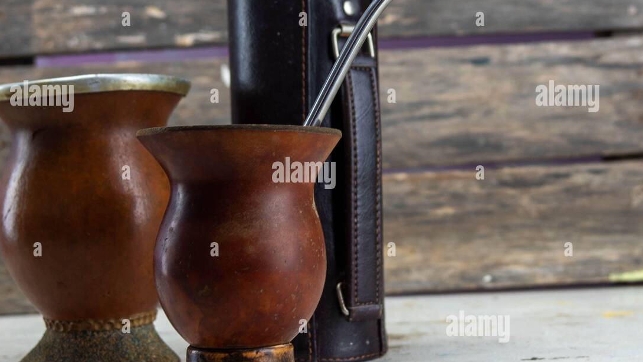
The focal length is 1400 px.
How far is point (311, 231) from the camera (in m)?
0.74
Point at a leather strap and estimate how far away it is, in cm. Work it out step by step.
Position in the image: (364, 191)
Opposite edges: (364, 50), (364, 318)
Apparent size = 318 − 50 = 268 px
Real size ≈ 16.3 cm
Distance = focal length × real size ÷ apparent size = 1400 × 16.3 ÷ 268 = 85.1 cm
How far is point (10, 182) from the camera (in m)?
0.82
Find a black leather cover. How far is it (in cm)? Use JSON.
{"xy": [288, 96], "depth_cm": 85.5}
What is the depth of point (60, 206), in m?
0.80
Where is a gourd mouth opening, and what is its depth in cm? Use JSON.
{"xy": [92, 84], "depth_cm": 79.7}
